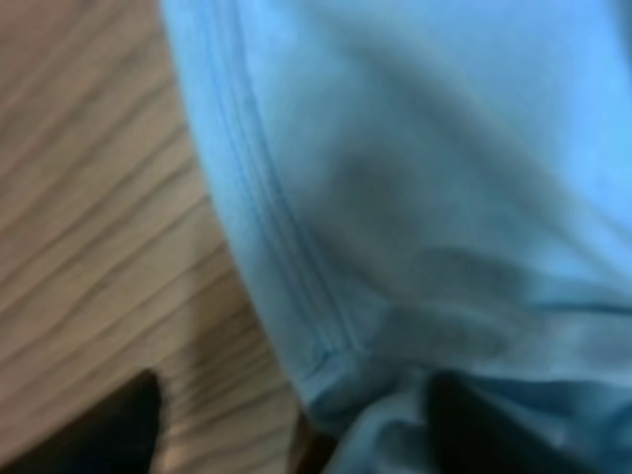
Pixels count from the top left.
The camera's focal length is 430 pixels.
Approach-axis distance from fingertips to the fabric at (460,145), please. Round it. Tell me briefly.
Roughly 3 cm ahead of the tips.
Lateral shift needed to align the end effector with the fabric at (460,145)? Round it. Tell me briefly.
Estimate: 4 cm right.
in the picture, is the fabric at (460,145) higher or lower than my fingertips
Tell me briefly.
The fabric at (460,145) is higher in the picture.
